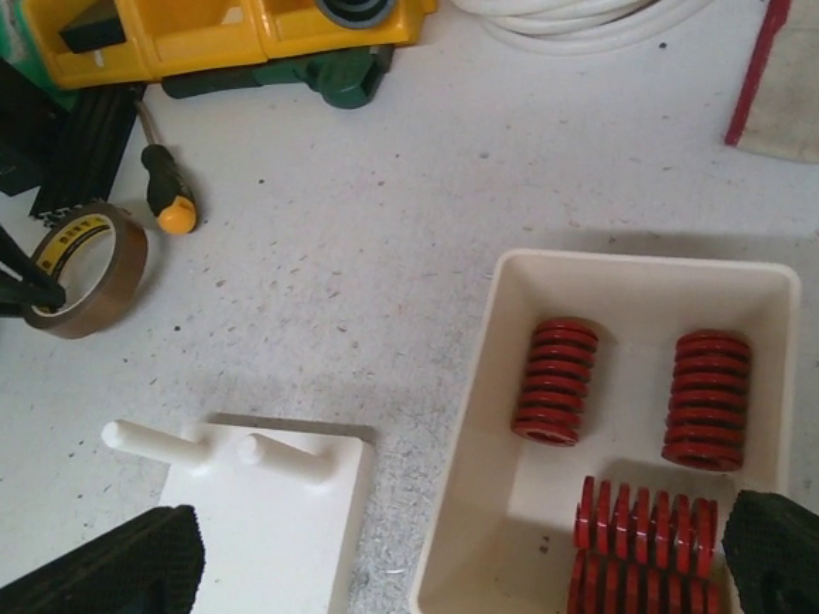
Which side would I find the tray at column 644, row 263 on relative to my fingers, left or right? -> Right.
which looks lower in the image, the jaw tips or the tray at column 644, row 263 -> The jaw tips.
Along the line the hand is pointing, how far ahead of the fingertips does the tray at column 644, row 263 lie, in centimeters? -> 13 centimeters.
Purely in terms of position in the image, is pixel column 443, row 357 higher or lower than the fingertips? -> Higher.
